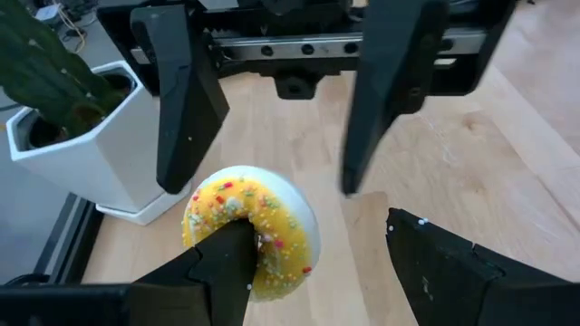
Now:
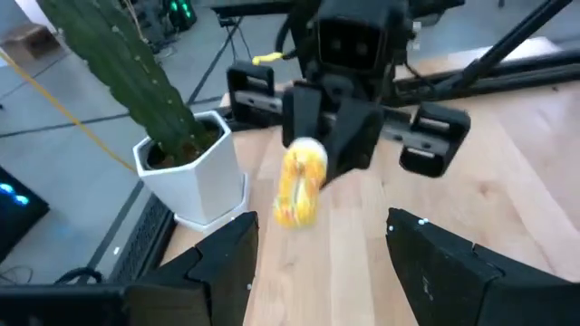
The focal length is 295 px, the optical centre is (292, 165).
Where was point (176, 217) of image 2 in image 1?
[98, 208]
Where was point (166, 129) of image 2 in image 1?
[44, 89]
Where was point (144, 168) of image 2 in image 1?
[23, 149]
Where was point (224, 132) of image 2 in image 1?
[136, 86]
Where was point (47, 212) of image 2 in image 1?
out of view
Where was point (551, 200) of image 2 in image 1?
[545, 125]
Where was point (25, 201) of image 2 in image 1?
out of view
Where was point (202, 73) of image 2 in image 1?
hidden
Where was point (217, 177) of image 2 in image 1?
[137, 147]
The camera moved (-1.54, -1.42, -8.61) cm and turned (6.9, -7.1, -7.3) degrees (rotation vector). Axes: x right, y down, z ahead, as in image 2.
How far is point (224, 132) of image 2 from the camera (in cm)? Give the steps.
Same point in image 1: (136, 86)
Lens distortion: small
Corrected for the turn = (136, 86) rotated by (-6.9, 7.1, 7.3) degrees = (192, 111)
Parallax in x = 192 − 224 = -32 px
Pixels from centre = 192 − 292 = -100 px
Depth = (focal length × move right − pixels from centre × move ahead) / parallax = (295 × (-1.54) − (-100) × (-8.61)) / (-32) = (-454.3 − 861) / (-32) = -1315.3 / (-32) = 41.1 cm
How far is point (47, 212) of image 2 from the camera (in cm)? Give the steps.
Same point in image 1: out of view, so can't triangulate
Depth ≈ 198.7 cm
